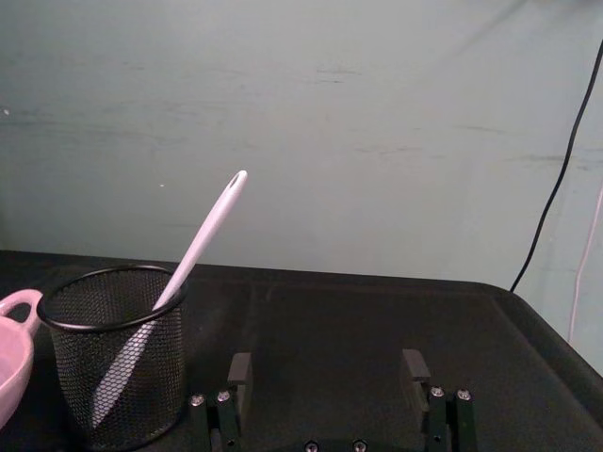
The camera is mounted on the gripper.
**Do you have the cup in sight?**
yes

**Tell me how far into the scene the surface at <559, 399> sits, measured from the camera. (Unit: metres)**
0.327 m

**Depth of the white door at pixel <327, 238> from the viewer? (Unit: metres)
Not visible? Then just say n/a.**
n/a

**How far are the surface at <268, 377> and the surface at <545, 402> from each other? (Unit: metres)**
0.245 m

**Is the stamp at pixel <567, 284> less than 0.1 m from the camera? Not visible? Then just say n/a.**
n/a

